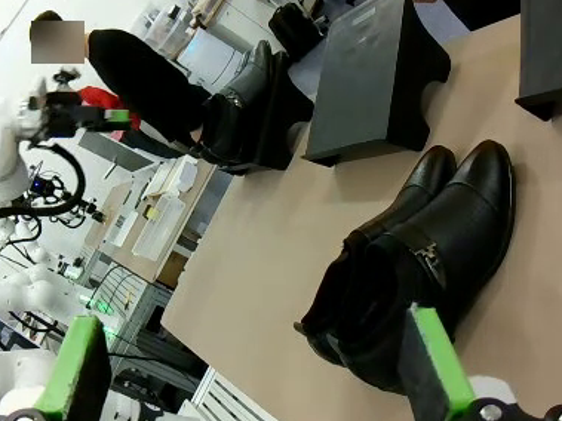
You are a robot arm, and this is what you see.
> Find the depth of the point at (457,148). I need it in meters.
0.630m
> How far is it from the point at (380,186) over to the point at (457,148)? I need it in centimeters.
14.1cm
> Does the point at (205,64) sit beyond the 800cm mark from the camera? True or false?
False
